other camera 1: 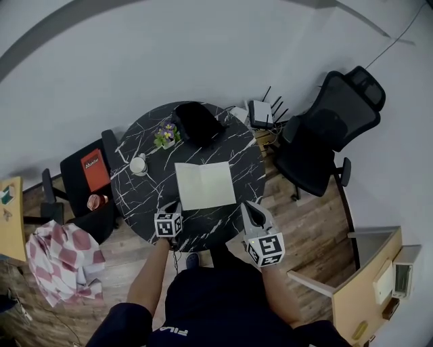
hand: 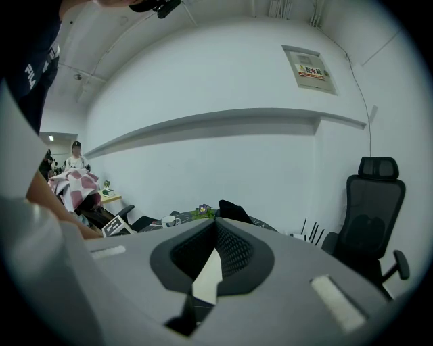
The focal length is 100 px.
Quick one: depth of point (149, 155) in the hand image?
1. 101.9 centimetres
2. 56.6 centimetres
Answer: 1
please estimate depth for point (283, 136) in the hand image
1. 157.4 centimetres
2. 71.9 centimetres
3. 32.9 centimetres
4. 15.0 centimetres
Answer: 2
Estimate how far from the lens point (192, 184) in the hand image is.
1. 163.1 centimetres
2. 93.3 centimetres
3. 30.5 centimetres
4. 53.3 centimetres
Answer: 2
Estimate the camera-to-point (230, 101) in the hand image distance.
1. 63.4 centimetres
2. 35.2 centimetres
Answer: 1
